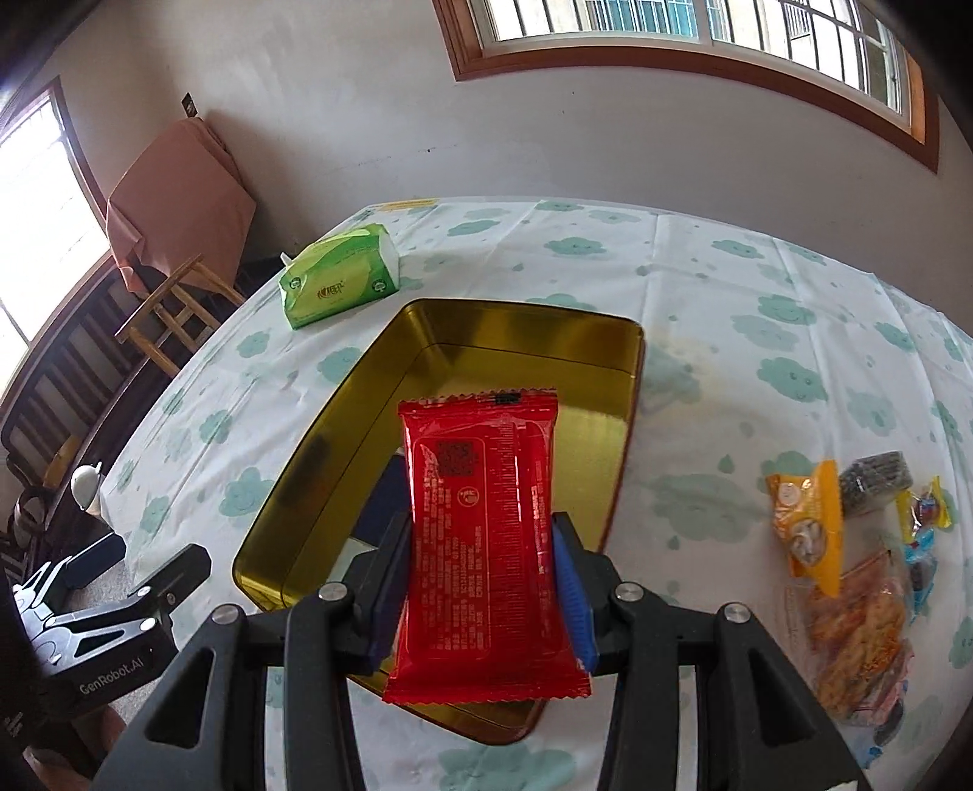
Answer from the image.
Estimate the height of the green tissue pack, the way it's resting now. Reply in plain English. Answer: I'd say 67 mm.
